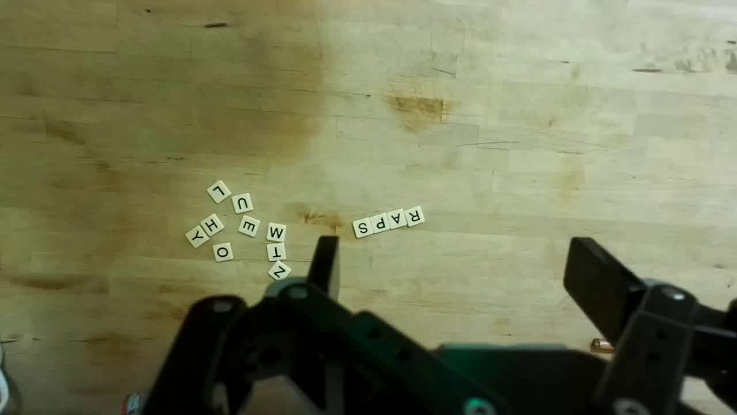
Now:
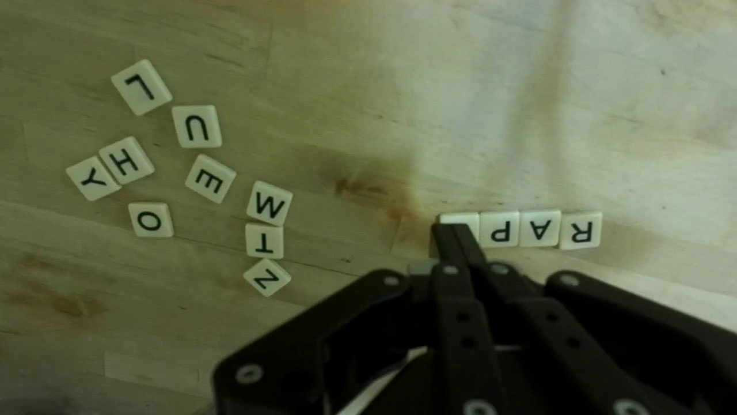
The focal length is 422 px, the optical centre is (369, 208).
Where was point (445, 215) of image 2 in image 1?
[355, 221]
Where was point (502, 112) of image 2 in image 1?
[364, 172]
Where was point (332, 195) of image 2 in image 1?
[304, 223]
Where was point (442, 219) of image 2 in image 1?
[353, 223]
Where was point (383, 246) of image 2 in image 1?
hidden
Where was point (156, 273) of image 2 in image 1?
[225, 282]
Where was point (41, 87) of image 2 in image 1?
[176, 199]
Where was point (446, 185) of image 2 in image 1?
[351, 207]
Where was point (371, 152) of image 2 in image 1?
[316, 199]
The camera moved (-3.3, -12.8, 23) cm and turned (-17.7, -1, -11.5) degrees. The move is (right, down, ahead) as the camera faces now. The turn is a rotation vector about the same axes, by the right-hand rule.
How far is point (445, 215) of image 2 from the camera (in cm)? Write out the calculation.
Match in image 1: (355, 221)
Lens distortion: small
With the camera's turn undone = (355, 221) rotated by (17.7, 1, 11.5) degrees = (373, 86)
Parallax in y = 86 - 215 = -129 px
Pixels from centre = 86 - 208 = -122 px
Depth = (focal length × move down - pixels from centre × move ahead) / parallax = (422 × (-12.8) - (-122) × 23) / (-129) = (-5401.6 - (-2806)) / (-129) = -2595.6 / (-129) = 20.1 cm
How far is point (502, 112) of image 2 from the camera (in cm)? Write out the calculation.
Match in image 1: (364, 172)
Lens distortion: small
With the camera's turn undone = (364, 172) rotated by (17.7, 1, 11.5) degrees = (393, 34)
Parallax in x = 393 - 502 = -109 px
Pixels from centre = 393 - 369 = 24 px
Depth = (focal length × move right - pixels from centre × move ahead) / parallax = (422 × (-3.3) - 24 × 23) / (-109) = (-1392.6 - 552) / (-109) = -1944.6 / (-109) = 17.8 cm
